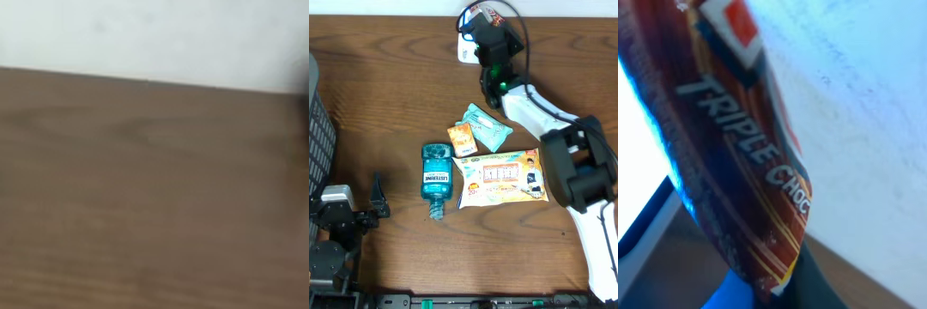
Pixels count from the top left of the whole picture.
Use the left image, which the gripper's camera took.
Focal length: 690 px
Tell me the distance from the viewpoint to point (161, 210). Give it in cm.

44.6

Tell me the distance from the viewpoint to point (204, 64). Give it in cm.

62.0

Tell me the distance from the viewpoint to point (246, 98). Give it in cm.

62.2

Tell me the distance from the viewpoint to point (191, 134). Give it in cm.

54.5

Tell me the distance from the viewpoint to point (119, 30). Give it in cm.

59.8

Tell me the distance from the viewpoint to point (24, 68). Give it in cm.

60.5

